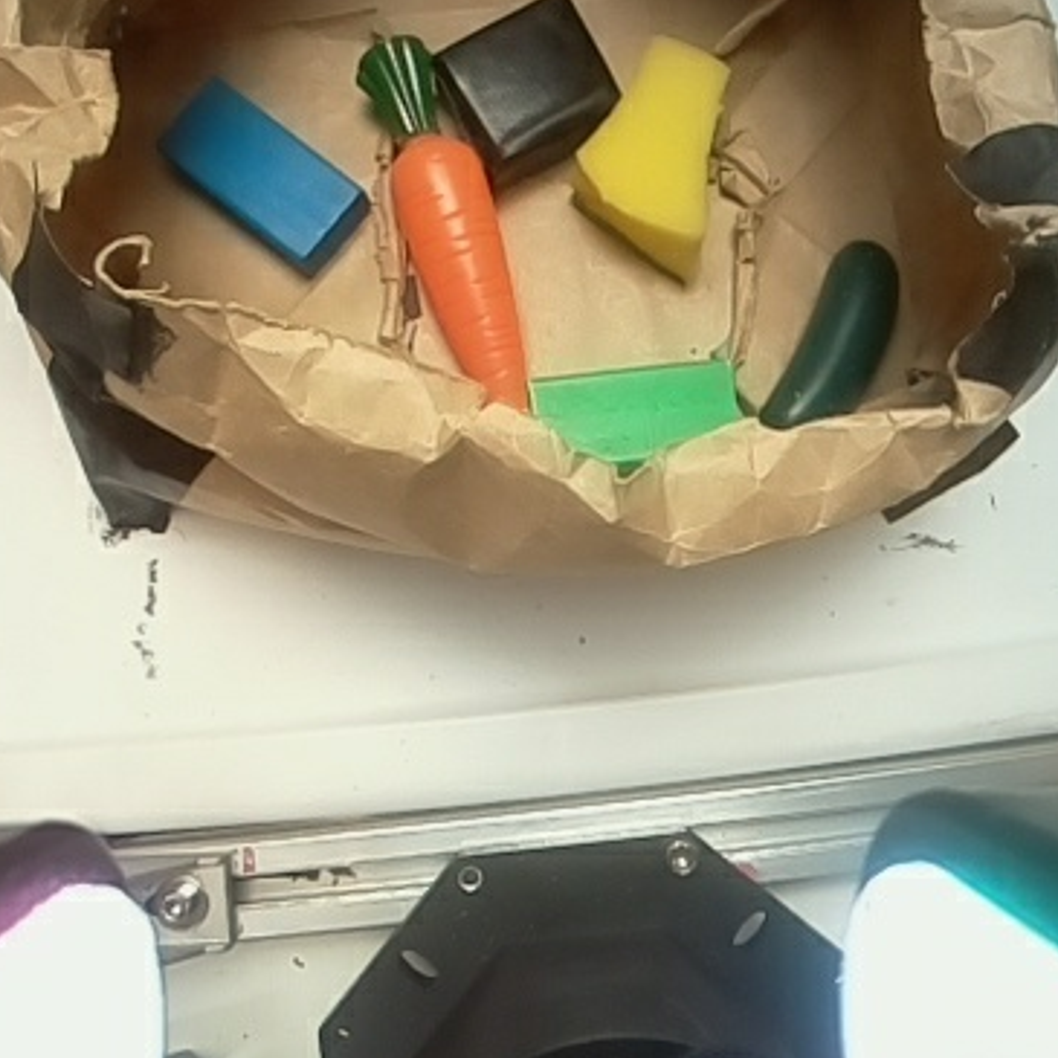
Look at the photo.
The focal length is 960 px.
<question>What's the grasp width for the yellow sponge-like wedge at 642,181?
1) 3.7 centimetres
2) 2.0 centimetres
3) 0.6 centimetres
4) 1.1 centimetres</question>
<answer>1</answer>
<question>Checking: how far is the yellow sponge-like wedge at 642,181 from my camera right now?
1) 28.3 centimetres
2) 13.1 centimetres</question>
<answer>1</answer>
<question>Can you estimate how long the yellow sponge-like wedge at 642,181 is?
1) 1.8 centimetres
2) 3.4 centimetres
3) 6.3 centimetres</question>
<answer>3</answer>
